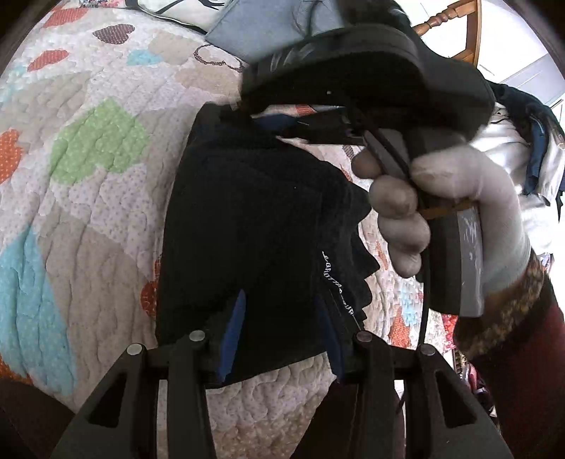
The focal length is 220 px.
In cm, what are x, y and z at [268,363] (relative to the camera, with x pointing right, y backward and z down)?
(-0.9, -12.8, 8.5)

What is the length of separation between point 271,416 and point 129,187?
20.3 centimetres

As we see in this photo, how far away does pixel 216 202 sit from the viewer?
12.6cm

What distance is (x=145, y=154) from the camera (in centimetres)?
13.5

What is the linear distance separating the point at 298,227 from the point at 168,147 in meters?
0.126

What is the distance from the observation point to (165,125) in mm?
157

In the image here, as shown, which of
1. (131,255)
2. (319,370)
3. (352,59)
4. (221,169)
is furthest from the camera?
(319,370)

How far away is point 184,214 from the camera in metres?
0.117

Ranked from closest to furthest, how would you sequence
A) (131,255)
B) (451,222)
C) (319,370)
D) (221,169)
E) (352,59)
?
(352,59) < (451,222) < (131,255) < (221,169) < (319,370)

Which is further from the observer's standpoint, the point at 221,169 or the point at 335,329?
the point at 221,169

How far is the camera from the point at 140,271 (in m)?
0.108

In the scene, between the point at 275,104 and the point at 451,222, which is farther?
the point at 275,104

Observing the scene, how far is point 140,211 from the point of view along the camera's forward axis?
4.73 inches

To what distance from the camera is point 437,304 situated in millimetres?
92

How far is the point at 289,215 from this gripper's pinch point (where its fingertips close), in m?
0.052

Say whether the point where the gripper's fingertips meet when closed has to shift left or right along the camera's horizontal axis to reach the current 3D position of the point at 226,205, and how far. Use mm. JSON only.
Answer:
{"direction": "left", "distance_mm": 33}

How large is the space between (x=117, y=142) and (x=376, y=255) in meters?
0.399

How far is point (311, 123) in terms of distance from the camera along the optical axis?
0.156 meters

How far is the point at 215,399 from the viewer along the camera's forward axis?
0.110 metres

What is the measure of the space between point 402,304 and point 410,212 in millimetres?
345

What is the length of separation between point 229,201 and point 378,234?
1.213 ft

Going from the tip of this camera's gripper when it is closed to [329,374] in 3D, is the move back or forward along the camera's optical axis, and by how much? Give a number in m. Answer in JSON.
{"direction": "forward", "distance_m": 0.048}

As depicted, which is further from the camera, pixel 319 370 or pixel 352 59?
pixel 319 370

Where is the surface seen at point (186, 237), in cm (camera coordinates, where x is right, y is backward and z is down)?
(-5.4, -11.5, 0.0)

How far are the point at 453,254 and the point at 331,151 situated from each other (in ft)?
1.197

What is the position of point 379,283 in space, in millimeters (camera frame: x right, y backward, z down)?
(163, -328, 77)

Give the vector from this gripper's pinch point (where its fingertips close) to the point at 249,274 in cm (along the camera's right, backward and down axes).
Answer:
(-1.9, 0.0, -1.2)
